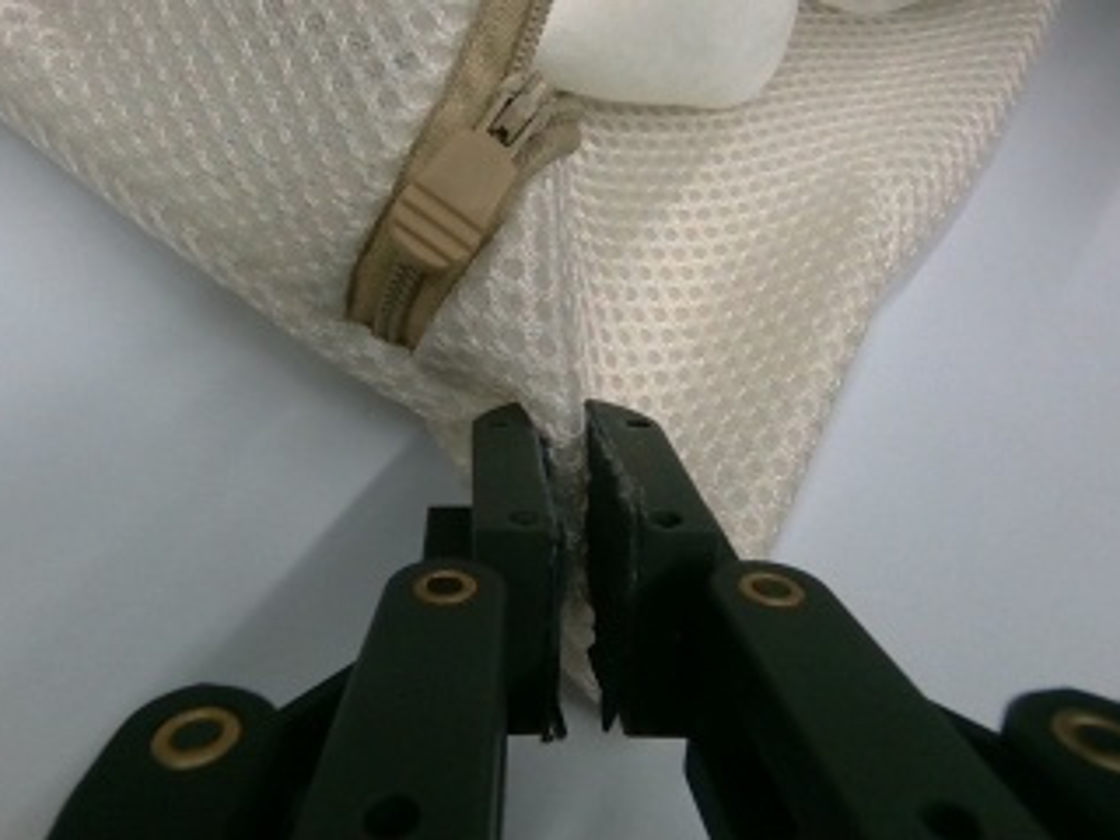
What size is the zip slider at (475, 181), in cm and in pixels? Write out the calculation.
Physical size ≈ 2.5 cm
Edges: (400, 257), (549, 108)
Apparent size = sqrt((549 - 400)^2 + (257 - 108)^2) = 211 px
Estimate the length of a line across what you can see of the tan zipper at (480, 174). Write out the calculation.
Physical size ≈ 3.6 cm
Edges: (398, 341), (531, 71)
Apparent size = sqrt((531 - 398)^2 + (341 - 71)^2) = 301 px
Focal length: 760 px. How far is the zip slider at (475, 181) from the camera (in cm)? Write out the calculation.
Distance from the camera = focal length * physical size / apparent size = 760 * 2.5 / 211 = 9.0 cm
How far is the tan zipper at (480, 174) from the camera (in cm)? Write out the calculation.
Distance from the camera = focal length * physical size / apparent size = 760 * 3.6 / 301 = 9.1 cm
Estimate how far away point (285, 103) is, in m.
0.091
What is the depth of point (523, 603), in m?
0.075
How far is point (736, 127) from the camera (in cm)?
15.1
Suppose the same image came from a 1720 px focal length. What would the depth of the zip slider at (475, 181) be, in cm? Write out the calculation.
Distance from the camera = focal length * physical size / apparent size = 1720 * 2.5 / 211 = 20.4 cm
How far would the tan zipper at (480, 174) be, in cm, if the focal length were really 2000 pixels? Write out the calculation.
Distance from the camera = focal length * physical size / apparent size = 2000 * 3.6 / 301 = 23.9 cm
